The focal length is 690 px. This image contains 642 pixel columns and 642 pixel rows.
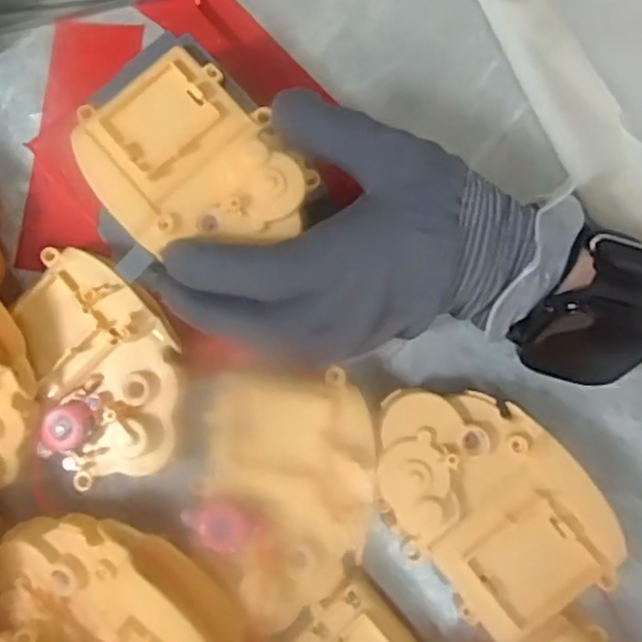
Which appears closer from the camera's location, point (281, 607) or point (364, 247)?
point (364, 247)

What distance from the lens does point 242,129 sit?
0.883 feet

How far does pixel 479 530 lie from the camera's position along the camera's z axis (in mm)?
297

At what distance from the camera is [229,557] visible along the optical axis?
289 mm

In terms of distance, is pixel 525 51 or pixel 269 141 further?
pixel 525 51

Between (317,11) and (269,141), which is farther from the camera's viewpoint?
(317,11)

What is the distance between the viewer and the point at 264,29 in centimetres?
32.8

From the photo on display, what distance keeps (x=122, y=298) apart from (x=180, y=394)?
1.88 inches

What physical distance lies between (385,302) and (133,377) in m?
0.110

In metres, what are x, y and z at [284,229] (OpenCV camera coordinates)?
(-0.015, -0.036, 0.266)

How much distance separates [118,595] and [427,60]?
271mm

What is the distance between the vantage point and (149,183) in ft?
0.871

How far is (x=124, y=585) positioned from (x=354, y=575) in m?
0.091

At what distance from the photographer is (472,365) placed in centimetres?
33.0

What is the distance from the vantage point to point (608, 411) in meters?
0.334

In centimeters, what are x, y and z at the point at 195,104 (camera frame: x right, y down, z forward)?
(-5.1, -8.8, 26.6)

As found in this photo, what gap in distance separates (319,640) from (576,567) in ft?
0.338

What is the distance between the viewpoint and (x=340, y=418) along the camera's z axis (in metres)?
0.297

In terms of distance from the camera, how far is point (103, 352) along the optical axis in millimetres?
294

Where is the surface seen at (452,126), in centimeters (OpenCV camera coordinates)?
(6.3, -9.5, 33.7)

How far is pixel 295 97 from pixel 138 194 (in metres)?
0.074

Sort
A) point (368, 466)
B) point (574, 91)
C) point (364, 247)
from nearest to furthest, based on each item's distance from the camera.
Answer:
point (364, 247) → point (368, 466) → point (574, 91)

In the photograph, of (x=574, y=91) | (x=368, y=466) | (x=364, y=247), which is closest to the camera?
(x=364, y=247)
